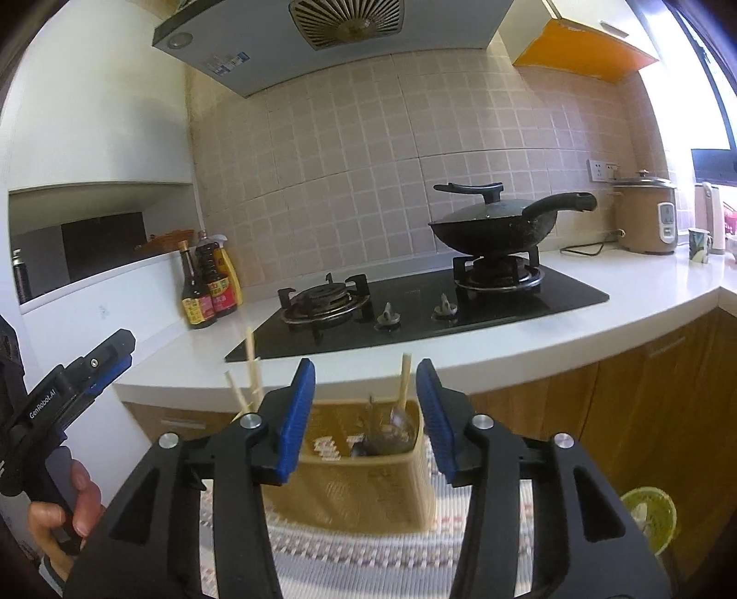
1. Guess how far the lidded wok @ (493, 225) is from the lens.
474 mm
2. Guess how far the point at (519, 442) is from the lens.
64 mm
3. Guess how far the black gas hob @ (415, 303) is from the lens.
579 mm
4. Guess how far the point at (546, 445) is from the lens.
65 mm
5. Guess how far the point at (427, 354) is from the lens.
384 mm
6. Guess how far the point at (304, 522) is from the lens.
252 mm
